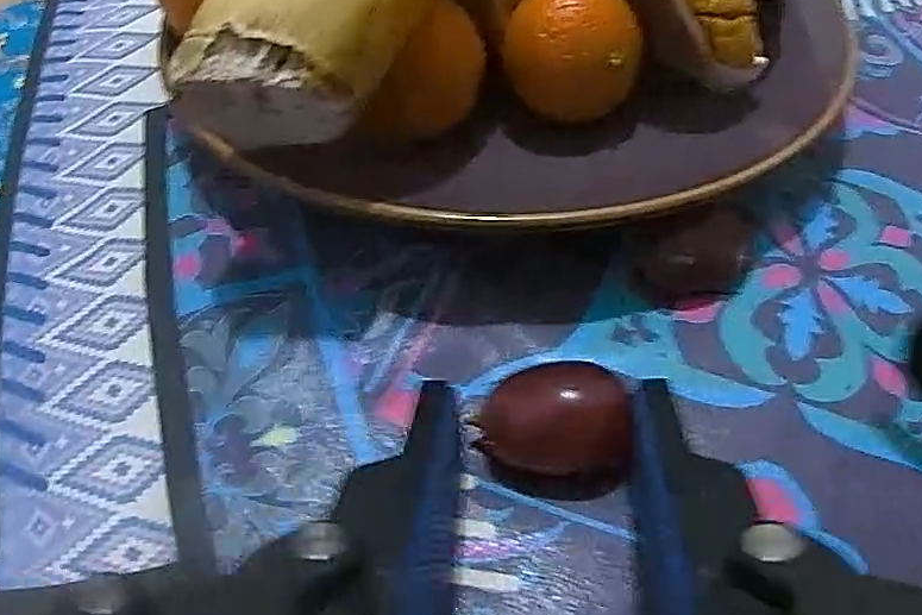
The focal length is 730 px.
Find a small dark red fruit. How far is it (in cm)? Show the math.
Pixel: (549, 420)
Edges: (550, 363), (557, 477)
Size in the image = sqrt((557 - 550)**2 + (477 - 363)**2) = 114 px
Physical size ~ 1.9 cm
Depth = focal length * physical size / size in the image = 730 * 1.9 / 114 = 12.2 cm
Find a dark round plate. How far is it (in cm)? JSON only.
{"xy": [675, 146], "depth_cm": 16.8}
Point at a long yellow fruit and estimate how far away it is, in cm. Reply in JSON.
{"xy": [311, 12], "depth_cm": 11.1}
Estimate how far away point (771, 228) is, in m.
0.166
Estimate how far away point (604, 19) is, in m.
0.158
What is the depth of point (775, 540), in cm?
7.7
